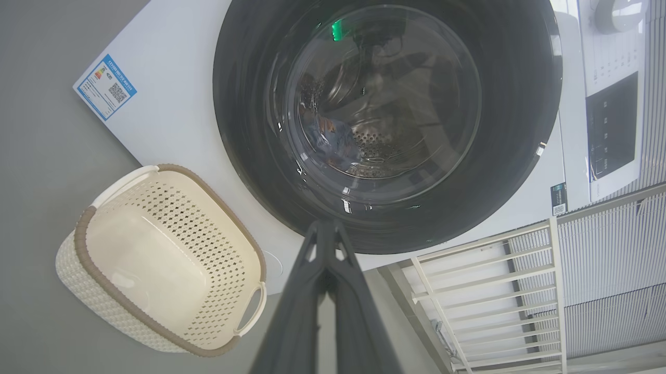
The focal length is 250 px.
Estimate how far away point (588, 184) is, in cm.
40.1
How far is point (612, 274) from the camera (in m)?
1.64
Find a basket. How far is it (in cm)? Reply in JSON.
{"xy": [160, 265], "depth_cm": 47.7}
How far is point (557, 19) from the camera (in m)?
0.29
